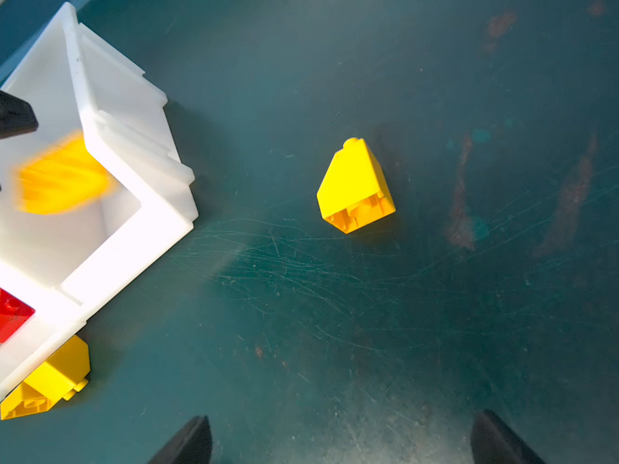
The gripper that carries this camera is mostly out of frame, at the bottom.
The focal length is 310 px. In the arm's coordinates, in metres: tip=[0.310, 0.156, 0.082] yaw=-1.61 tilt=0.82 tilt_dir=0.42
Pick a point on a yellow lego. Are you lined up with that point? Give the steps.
Yellow lego: at (356, 202)
Going straight down, the gripper lands at: (385, 395)
Offset right in the image ≈ -0.001 m
Offset up in the image ≈ 0.086 m
Image right, in the arm's axes = (cos(yaw), sin(yaw)) = (cos(-1.61), sin(-1.61)) = (-0.039, -0.999)
Image up, in the arm's axes = (-sin(yaw), cos(yaw)) = (0.999, -0.039)
Move = offset right × image right + offset up × image up = -0.001 × (-0.039, -0.999) + 0.086 × (0.999, -0.039) = (0.086, -0.002) m
Goal = tip + move = (0.310, 0.156) + (0.086, -0.002) = (0.396, 0.154) m
Distance to move = √(0.086² + (-0.002)²) = 0.086 m
Lined up (within 0.02 m)? 0.086 ≥ 0.02, so no
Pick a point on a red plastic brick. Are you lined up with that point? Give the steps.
Red plastic brick: at (3, 313)
Going straight down, the gripper lands at: (385, 395)
Offset right in the image ≈ -0.277 m
Offset up in the image ≈ 0.045 m
Image right, in the arm's axes = (cos(yaw), sin(yaw)) = (cos(-1.61), sin(-1.61)) = (-0.039, -0.999)
Image up, in the arm's axes = (-sin(yaw), cos(yaw)) = (0.999, -0.039)
Move = offset right × image right + offset up × image up = -0.277 × (-0.039, -0.999) + 0.045 × (0.999, -0.039) = (0.056, 0.275) m
Goal = tip + move = (0.310, 0.156) + (0.056, 0.275) = (0.366, 0.431) m
Distance to move = √(0.056² + 0.275²) = 0.281 m
Lined up (within 0.02 m)? 0.281 ≥ 0.02, so no
